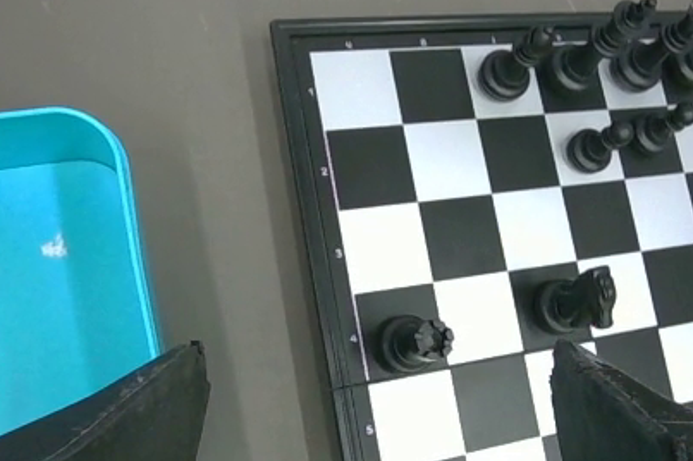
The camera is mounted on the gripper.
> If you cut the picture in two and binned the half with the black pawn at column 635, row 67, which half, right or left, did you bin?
right
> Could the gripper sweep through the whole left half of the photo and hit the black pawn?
no
